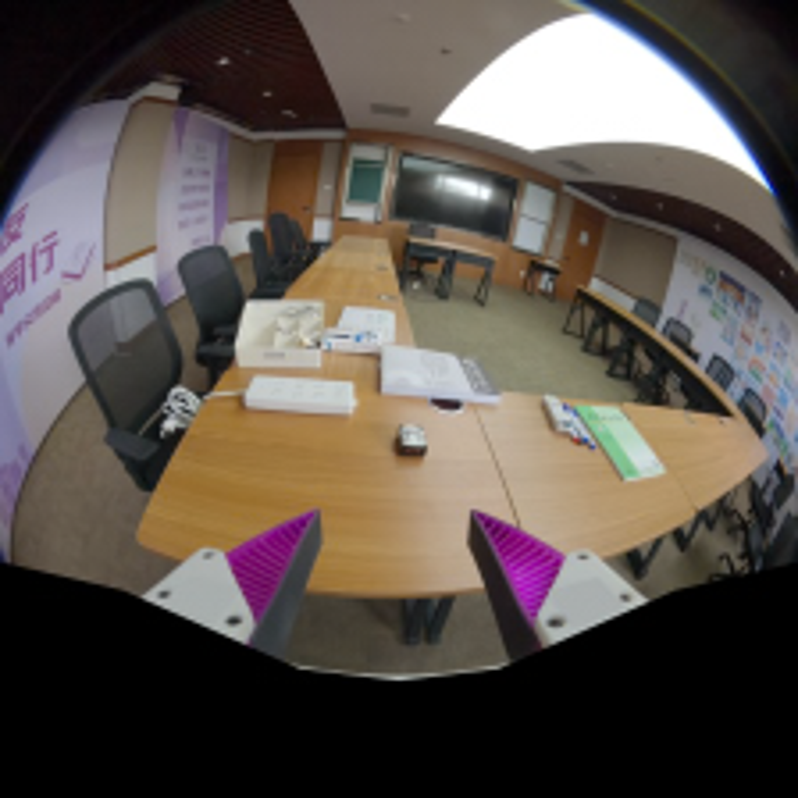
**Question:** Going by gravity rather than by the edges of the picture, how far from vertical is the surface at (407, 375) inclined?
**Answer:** 89 degrees

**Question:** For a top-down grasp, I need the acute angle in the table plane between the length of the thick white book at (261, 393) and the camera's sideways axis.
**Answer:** 6 degrees

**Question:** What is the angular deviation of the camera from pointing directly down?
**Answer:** 55 degrees

